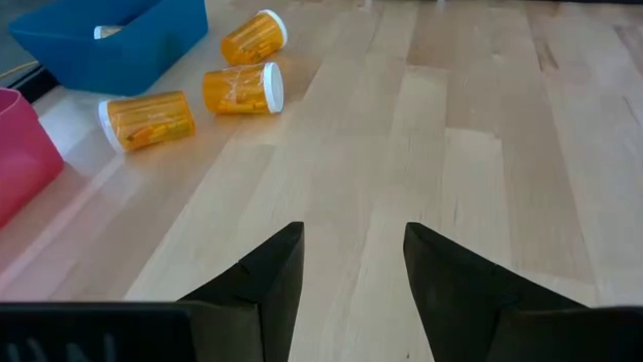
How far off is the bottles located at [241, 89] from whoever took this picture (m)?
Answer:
0.309
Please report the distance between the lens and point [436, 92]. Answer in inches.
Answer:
13.8
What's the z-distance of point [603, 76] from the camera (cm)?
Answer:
35.9
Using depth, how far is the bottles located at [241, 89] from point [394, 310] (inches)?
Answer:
9.0
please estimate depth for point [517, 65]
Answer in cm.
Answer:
38.1
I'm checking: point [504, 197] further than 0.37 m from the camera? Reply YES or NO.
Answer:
NO
